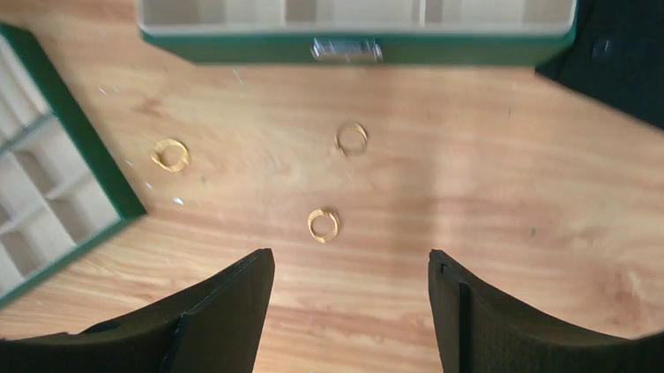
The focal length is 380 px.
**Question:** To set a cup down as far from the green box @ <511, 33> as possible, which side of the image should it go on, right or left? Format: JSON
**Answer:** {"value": "left"}

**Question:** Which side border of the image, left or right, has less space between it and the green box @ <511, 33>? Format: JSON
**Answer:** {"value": "right"}

